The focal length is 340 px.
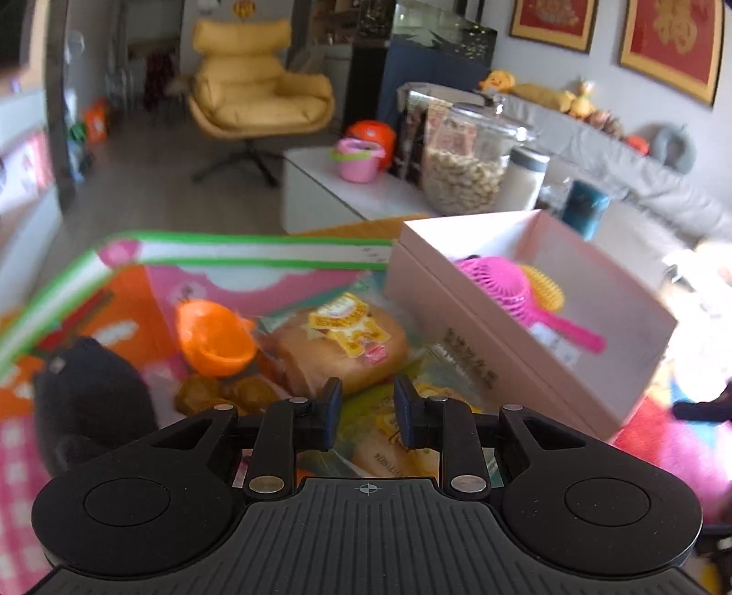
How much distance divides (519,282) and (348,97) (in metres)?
2.321

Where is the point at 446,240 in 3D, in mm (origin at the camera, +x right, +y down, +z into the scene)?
(63, -47, 259)

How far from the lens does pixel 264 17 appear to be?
11.789 ft

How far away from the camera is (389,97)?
6.048 feet

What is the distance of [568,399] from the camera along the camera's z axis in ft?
0.476

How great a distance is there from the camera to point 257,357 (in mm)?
180

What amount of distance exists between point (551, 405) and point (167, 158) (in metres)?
2.602

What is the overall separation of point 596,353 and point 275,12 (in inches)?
224.50

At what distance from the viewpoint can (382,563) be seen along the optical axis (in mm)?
41

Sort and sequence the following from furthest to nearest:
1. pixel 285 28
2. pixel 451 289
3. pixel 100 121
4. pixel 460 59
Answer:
pixel 100 121, pixel 460 59, pixel 285 28, pixel 451 289

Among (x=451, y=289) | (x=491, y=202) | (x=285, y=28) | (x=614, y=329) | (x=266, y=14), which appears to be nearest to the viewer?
(x=451, y=289)

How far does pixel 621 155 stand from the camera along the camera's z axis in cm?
136.1

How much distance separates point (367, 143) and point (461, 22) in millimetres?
2015

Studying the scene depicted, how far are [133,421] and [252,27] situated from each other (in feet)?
7.605

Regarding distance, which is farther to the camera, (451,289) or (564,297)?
(564,297)

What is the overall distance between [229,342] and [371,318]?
0.272 feet

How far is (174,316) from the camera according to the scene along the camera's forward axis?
218mm

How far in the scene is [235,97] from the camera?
1438 millimetres

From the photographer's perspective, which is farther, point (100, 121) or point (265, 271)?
point (100, 121)

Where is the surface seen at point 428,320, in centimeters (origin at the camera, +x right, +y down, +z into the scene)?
(4.3, 1.3, 23.0)

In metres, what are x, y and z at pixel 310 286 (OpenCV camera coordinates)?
(-0.043, -0.011, 0.267)

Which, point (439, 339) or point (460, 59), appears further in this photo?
point (460, 59)

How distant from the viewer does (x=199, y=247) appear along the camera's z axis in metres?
0.284
